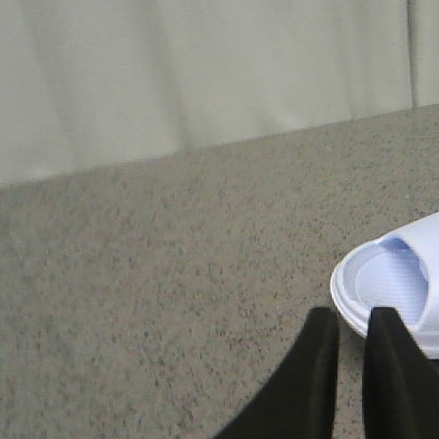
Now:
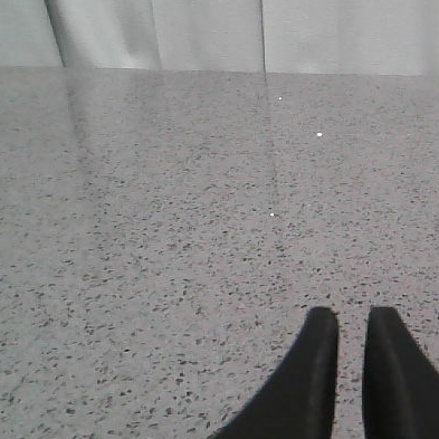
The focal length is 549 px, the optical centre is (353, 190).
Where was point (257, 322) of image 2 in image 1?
out of view
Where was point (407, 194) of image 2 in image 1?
[150, 370]
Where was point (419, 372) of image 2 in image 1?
on the gripper
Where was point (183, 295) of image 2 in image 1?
out of view
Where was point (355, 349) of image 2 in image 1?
out of view
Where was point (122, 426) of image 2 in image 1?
out of view
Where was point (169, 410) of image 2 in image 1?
out of view
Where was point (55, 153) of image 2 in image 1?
out of view
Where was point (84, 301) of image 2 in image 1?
out of view
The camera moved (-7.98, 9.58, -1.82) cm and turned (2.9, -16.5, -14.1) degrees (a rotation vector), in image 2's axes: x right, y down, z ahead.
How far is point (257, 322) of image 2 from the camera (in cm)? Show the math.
Same point in image 1: out of view, so can't triangulate
Depth: about 24.0 cm
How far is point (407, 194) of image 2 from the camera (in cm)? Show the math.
Same point in image 1: (150, 370)
Lens distortion: small
Corrected for the turn = (150, 370) rotated by (-2.9, 16.5, 14.1) degrees = (275, 354)
Disparity in y = 354 - 194 = 160 px
Pixels from centre = 354 - 190 = 164 px
Depth = (focal length * move down - pixels from centre * move ahead) / disparity = (549 * 9.58 - 164 * (-1.82)) / 160 = (5259.42 - (-298.48)) / 160 = 5557.9 / 160 = 34.7 cm
